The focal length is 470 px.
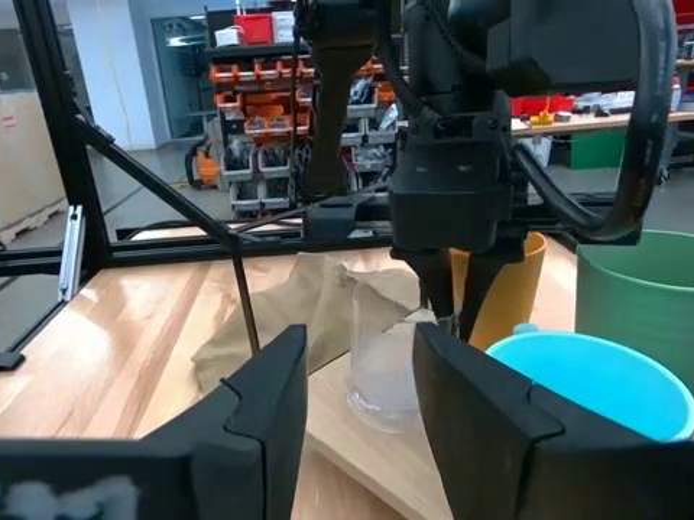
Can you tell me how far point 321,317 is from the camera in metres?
0.48

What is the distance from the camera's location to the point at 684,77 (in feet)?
11.07

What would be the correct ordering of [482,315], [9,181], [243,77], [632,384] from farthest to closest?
[9,181] → [243,77] → [482,315] → [632,384]

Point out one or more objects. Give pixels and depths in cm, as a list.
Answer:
- green cup (674,311): 22.6 cm

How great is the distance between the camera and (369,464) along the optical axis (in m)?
0.28

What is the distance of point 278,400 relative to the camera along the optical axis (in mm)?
68

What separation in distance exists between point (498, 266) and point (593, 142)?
3.96 m

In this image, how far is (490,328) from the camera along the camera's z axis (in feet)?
1.13

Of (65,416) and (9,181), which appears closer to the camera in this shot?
(65,416)

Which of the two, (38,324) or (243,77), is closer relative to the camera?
(38,324)

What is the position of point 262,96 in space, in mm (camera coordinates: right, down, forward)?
(-389, -751, 2127)

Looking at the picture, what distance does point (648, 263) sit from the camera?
28.5cm

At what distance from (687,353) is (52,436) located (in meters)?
0.44

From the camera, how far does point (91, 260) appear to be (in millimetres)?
680

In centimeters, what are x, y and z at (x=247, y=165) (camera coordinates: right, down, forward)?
(-46.6, -44.3, 217.2)

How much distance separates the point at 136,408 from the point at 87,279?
340 mm

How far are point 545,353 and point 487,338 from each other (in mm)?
103

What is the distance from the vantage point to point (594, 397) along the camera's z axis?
238 millimetres
